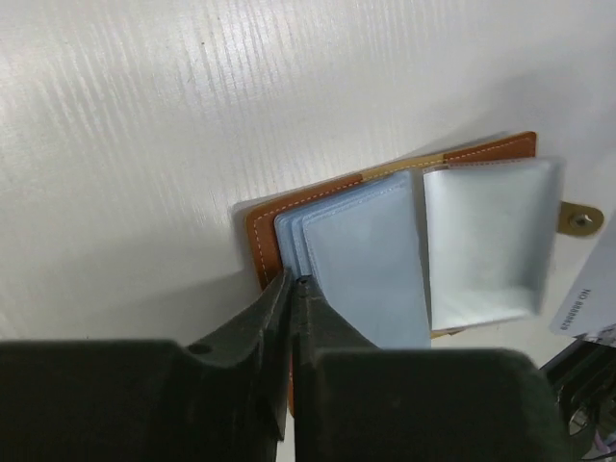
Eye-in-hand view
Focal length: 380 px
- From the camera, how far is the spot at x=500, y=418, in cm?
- Somewhere near 3.0cm.
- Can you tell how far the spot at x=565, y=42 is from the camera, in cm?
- Its depth is about 21.0cm.
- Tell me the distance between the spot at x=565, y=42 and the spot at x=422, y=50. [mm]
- My estimate is 108mm.
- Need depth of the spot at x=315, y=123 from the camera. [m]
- The depth is 0.150m.
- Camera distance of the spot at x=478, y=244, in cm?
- Roughly 18.0cm from the viewpoint.
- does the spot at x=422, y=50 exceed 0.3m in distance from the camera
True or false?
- False.
